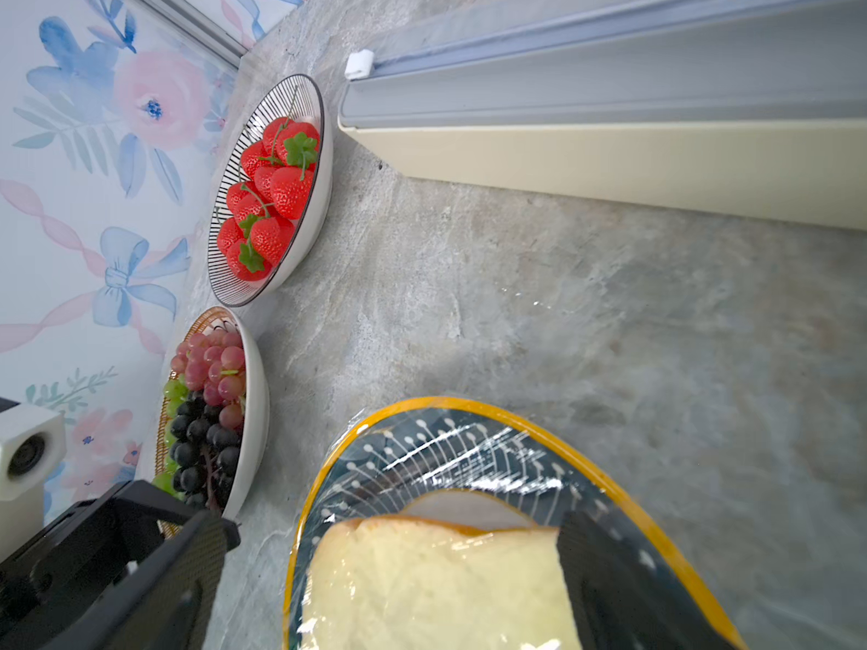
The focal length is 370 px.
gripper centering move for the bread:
0.4 centimeters to the right, 6.6 centimeters down
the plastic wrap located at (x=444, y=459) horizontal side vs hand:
right
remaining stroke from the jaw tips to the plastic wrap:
5.9 centimeters
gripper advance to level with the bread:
2.5 centimeters
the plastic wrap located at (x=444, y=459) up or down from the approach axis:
down
